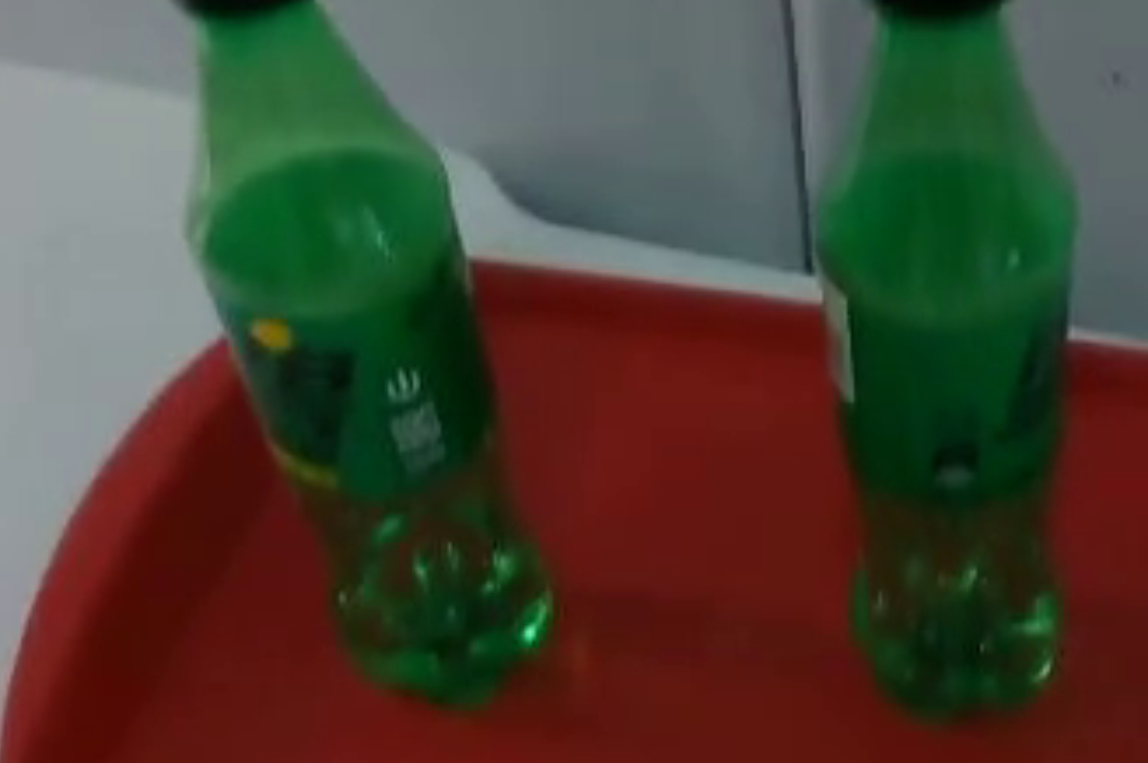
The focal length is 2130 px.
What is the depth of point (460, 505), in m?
0.56
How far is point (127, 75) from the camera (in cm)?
82.6
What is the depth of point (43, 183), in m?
0.80
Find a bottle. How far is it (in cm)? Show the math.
Position in the image: (323, 236)
Endpoints: (229, 335), (461, 246)
Apparent size = √((461 - 229)² + (335 - 246)²) = 248 px
True size ≈ 5.8 cm
Distance = focal length · true size / apparent size = 2130 · 5.8 / 248 = 49.8 cm
